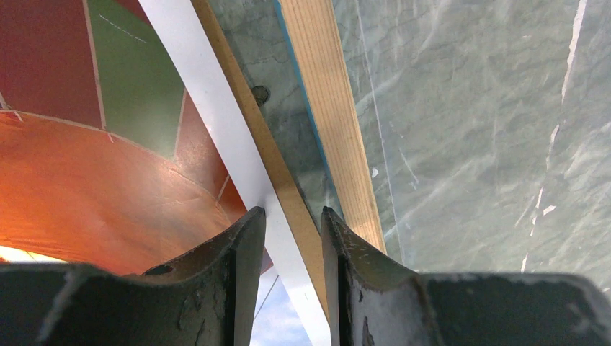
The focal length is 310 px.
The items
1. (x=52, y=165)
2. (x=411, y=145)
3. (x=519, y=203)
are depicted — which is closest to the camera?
(x=52, y=165)

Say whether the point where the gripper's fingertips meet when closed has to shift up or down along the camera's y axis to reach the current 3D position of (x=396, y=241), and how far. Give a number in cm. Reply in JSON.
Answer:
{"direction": "down", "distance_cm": 2.2}

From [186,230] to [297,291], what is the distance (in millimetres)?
76

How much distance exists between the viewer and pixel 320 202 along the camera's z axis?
0.524 feet

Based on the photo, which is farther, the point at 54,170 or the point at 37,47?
the point at 54,170

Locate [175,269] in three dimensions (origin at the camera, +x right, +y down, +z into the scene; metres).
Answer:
(-0.031, 0.023, 0.074)

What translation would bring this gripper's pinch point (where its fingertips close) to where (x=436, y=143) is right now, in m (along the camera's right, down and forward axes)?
(0.072, -0.033, 0.005)

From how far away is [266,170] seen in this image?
140 millimetres

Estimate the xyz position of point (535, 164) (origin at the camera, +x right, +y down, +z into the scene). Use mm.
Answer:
(131, -6, 174)

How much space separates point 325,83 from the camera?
0.127 meters

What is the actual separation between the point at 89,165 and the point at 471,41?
6.55 inches

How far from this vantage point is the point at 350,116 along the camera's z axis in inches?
5.39

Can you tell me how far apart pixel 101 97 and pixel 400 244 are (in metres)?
0.167

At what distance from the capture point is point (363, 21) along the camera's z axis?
119 millimetres

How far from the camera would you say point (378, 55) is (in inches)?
4.99

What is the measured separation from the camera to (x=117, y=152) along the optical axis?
12.4 centimetres

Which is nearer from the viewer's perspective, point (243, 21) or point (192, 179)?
point (243, 21)

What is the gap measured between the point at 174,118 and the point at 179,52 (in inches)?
0.99

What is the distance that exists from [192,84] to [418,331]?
4.31 inches

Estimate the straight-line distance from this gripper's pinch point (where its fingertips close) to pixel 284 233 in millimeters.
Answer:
17

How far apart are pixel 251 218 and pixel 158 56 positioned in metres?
0.067

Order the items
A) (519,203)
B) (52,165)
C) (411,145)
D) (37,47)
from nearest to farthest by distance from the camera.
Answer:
(37,47) → (52,165) → (411,145) → (519,203)

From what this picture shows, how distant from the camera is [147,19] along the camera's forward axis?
0.336ft

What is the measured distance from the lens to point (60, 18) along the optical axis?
99 millimetres

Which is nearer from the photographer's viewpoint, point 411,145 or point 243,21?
point 243,21

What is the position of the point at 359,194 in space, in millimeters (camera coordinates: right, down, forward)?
(28, 10, 159)

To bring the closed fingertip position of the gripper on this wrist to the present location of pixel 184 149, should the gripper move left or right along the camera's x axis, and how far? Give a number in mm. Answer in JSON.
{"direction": "left", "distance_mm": 44}
